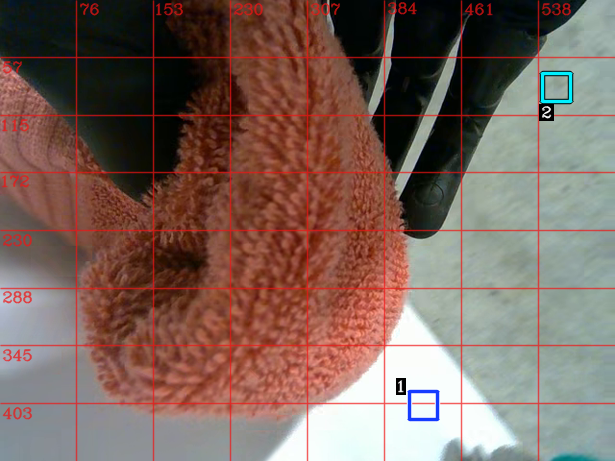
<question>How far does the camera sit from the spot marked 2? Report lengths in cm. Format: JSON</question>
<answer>{"result_cm": 49.8}</answer>
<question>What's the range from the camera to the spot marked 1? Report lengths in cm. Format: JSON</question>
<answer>{"result_cm": 33.8}</answer>
